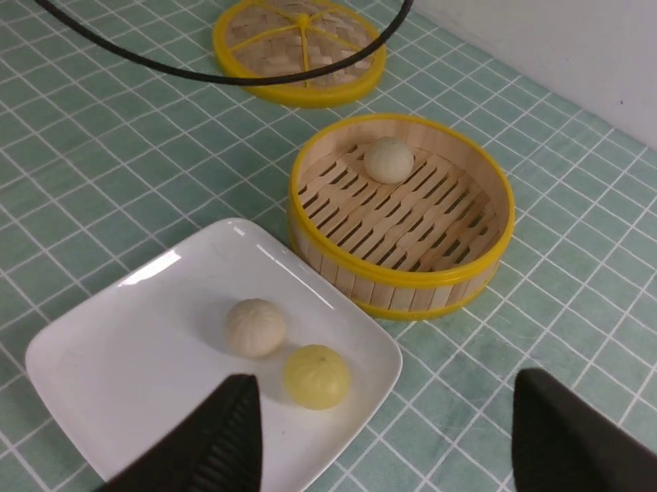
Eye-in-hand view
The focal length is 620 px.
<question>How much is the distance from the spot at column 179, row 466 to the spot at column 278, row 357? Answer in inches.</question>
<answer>18.3</answer>
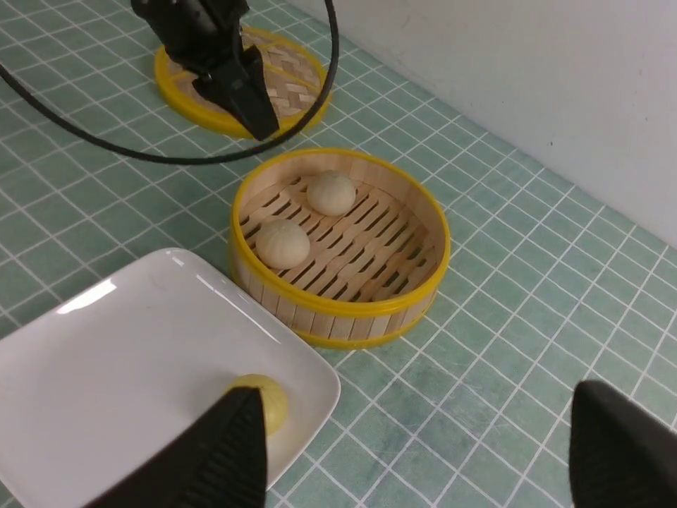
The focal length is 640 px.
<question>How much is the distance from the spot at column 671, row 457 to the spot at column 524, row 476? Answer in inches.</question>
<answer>20.7</answer>
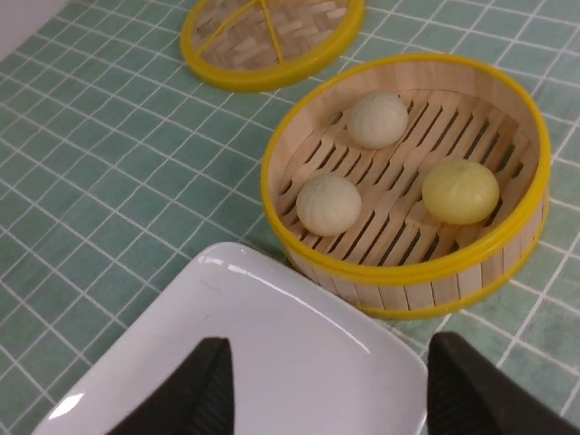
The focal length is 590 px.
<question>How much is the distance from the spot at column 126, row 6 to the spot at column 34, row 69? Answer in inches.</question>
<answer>6.3</answer>
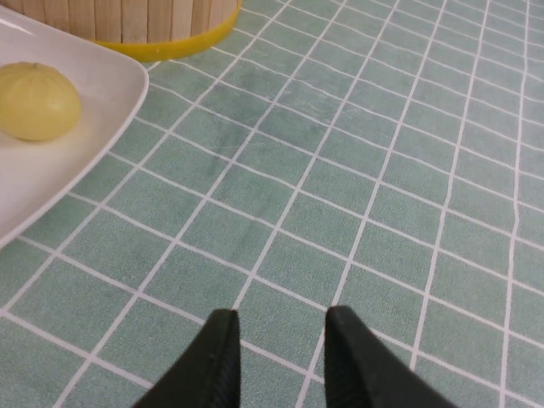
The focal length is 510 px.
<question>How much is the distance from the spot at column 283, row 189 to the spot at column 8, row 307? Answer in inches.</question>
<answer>6.8</answer>
